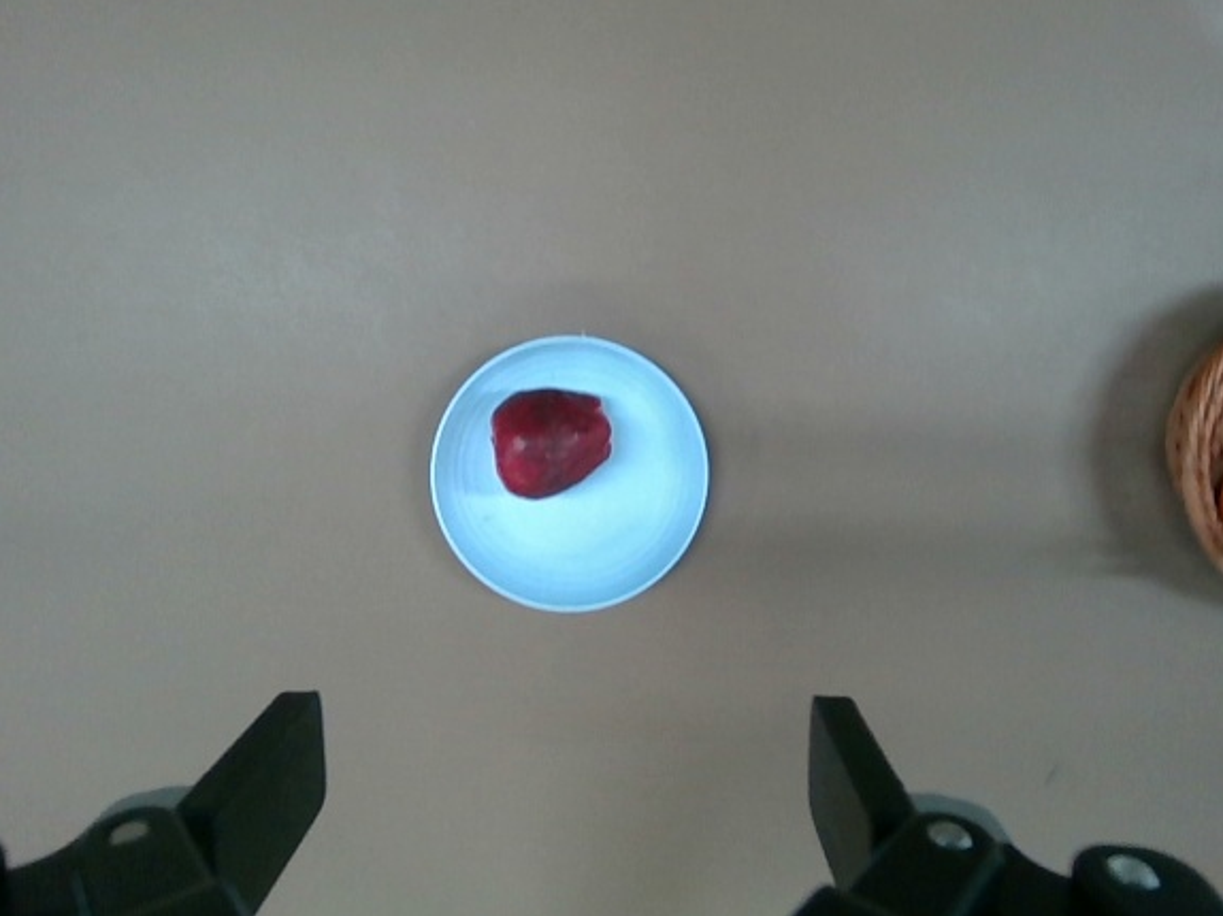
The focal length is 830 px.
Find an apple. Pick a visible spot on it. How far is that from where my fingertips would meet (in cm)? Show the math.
Where the fingertips would meet: at (566, 745), depth ≈ 16.4 cm
Apple: at (550, 442), depth ≈ 53.9 cm
Forward = object depth - fingertip depth = 53.9 - 16.4 = 37.5 cm
Right of the fingertips ≈ -3.4 cm
Down from the fingertips ≈ -5.6 cm
Distance = sqrt(forward^2 + right^2 + down^2) = sqrt(37.5^2 + (-3.4)^2 + (-5.6)^2) = 38.1 cm
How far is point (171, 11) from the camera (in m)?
0.572
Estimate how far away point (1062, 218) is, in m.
0.616
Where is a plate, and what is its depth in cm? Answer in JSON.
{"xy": [631, 531], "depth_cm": 61.8}
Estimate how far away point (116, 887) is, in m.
0.095
